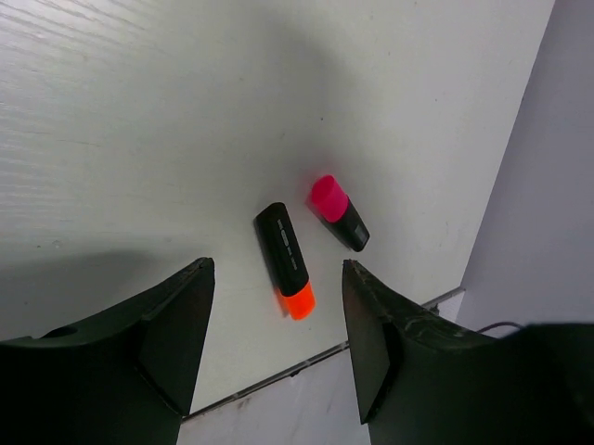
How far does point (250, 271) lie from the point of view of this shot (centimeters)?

25.6cm.

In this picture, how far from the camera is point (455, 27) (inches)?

15.0in.

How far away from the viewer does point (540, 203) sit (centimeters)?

71.6cm.

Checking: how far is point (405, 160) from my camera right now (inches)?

15.3in.

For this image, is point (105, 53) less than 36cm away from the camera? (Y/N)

Y.

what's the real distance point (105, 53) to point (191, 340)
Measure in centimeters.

12.1cm.

